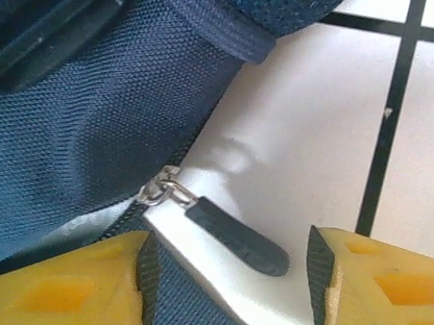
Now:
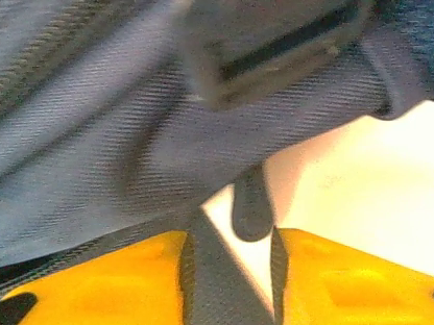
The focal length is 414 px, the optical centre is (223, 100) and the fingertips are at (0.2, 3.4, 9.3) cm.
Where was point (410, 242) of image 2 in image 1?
[327, 179]
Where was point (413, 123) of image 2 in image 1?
[306, 50]
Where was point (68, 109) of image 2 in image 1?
out of view
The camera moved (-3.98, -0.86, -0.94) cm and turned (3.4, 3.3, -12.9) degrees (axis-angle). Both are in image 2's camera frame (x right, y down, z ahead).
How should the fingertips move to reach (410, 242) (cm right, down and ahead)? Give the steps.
In image 1: (327, 179)
Lens distortion: small
With the camera's turn undone = (327, 179) rotated by (-3.4, -3.3, 12.9) degrees = (281, 222)
Parallax in x = 281 - 410 = -129 px
Pixels from centre = 281 - 223 = 58 px
Depth = (focal length · move right - pixels from centre · move ahead) / parallax = (414 · (-3.98) - 58 · (-0.94)) / (-129) = (-1647.72 - (-54.52)) / (-129) = -1593.2 / (-129) = 12.4 cm
Right of the camera = (x - centre x) · depth / focal length = (410 - 223) · 12.4 / 414 = 5.6 cm
Down from the camera = (y - centre y) · depth / focal length = (242 - 100) · 12.4 / 414 = 4.3 cm
Offset = (right, down, depth) - fingertips = (5.6, 4.3, 12.4) - (0.2, 3.4, 9.3) = (5.4, 0.9, 3.1) cm
Between the fingers? no
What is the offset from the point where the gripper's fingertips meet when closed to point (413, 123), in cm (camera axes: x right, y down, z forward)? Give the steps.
In image 1: (306, 50)
Lens distortion: small
With the camera's turn undone = (306, 50) rotated by (-3.4, -3.3, 12.9) degrees = (288, 92)
Parallax in x = 288 - 413 = -125 px
Pixels from centre = 288 - 223 = 65 px
Depth = (focal length · move right - pixels from centre · move ahead) / parallax = (414 · (-3.98) - 65 · (-0.94)) / (-125) = (-1647.72 - (-61.1)) / (-125) = -1586.62 / (-125) = 12.7 cm
Right of the camera = (x - centre x) · depth / focal length = (413 - 223) · 12.7 / 414 = 5.8 cm
Down from the camera = (y - centre y) · depth / focal length = (123 - 100) · 12.7 / 414 = 0.7 cm
Offset = (right, down, depth) - fingertips = (5.8, 0.7, 12.7) - (0.2, 3.4, 9.3) = (5.6, -2.7, 3.4) cm
Between the fingers? no
